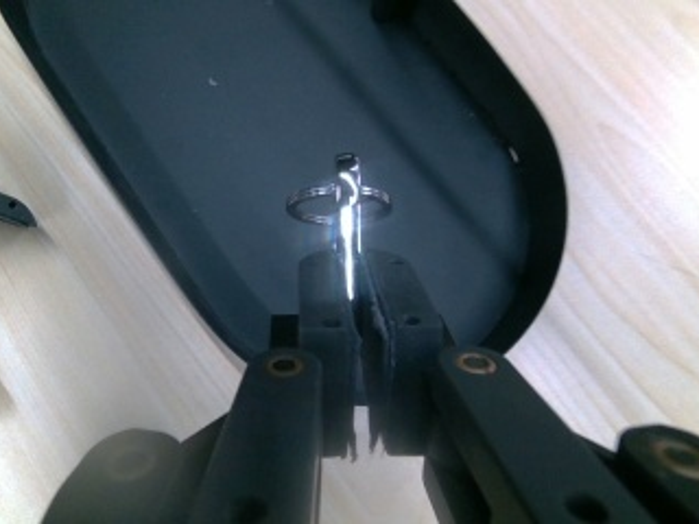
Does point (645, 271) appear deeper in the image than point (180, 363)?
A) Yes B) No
A
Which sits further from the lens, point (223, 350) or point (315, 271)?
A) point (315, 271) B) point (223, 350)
B
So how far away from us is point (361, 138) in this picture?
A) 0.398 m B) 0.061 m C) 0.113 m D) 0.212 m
D
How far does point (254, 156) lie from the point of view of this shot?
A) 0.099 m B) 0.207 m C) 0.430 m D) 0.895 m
B
